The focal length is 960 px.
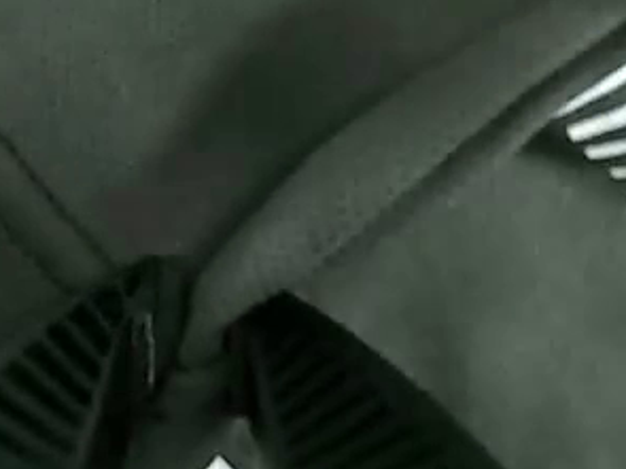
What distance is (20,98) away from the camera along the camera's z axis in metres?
0.128

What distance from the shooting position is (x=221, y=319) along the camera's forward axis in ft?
0.392

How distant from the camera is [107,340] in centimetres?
11.2

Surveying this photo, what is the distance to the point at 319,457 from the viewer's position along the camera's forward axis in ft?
0.312

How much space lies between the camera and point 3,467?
92mm

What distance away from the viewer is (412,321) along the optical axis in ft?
0.512
